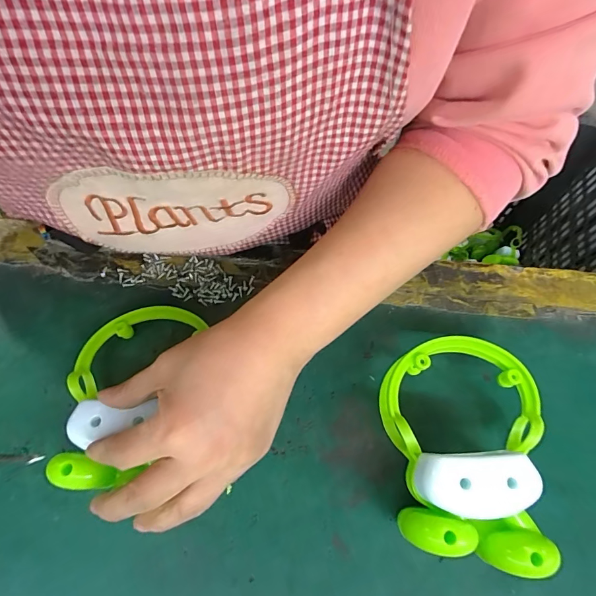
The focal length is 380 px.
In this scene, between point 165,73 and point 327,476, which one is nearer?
point 165,73

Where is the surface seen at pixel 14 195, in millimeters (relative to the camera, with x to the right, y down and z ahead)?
(-149, -54, 200)

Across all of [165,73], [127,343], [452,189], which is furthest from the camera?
[127,343]

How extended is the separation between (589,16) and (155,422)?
25.5 cm

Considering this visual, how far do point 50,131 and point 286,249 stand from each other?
193 millimetres

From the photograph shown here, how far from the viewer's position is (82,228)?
225 millimetres

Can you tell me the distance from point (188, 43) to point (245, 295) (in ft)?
0.650

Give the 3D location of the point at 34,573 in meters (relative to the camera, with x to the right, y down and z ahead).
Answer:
(-0.167, 0.175, 0.239)

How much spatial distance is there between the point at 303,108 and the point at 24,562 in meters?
0.316

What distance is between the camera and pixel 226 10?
0.397ft

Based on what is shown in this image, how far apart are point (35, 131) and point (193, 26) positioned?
0.078 meters

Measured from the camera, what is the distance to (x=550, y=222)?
90.6 centimetres

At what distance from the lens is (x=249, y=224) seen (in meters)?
0.243

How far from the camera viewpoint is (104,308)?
1.002ft

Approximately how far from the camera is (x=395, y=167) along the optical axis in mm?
228

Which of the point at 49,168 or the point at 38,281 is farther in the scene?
the point at 38,281

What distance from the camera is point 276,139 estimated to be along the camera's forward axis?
0.166 metres

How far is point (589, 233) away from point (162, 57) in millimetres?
892

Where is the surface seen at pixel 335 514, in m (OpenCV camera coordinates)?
(0.025, 0.143, 0.249)

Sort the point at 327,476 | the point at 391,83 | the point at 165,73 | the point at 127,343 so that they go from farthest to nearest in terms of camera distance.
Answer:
the point at 127,343 > the point at 327,476 > the point at 391,83 > the point at 165,73

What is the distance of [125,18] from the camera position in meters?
0.125

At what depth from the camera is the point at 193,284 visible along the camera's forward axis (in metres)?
0.311

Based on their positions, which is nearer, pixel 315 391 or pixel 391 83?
pixel 391 83
